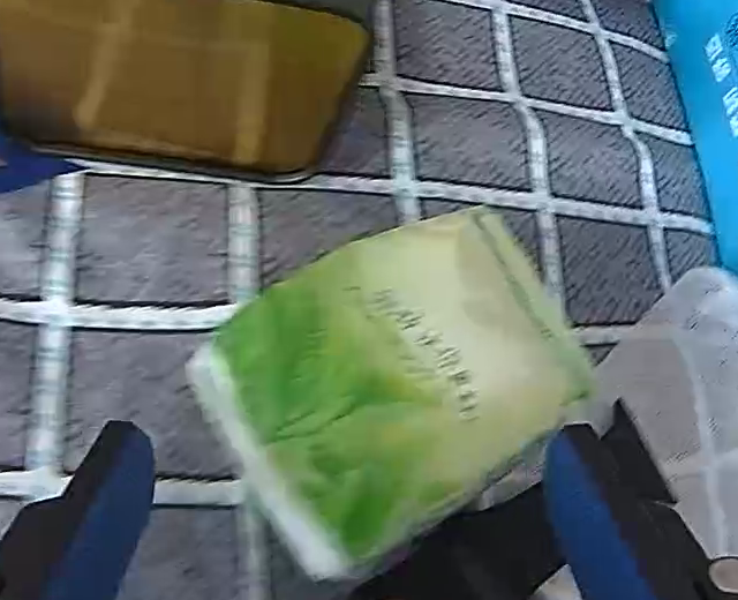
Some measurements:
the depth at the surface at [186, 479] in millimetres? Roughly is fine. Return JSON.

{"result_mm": 139}

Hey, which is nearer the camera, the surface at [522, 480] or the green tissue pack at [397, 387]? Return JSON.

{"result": "green tissue pack at [397, 387]"}

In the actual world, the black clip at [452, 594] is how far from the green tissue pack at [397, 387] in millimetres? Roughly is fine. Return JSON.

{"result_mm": 50}

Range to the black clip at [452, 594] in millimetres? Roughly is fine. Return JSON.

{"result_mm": 147}

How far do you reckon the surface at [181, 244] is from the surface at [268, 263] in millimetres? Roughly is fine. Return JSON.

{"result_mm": 21}

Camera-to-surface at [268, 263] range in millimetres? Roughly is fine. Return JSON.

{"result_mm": 164}

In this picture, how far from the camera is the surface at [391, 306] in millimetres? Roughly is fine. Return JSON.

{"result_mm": 145}

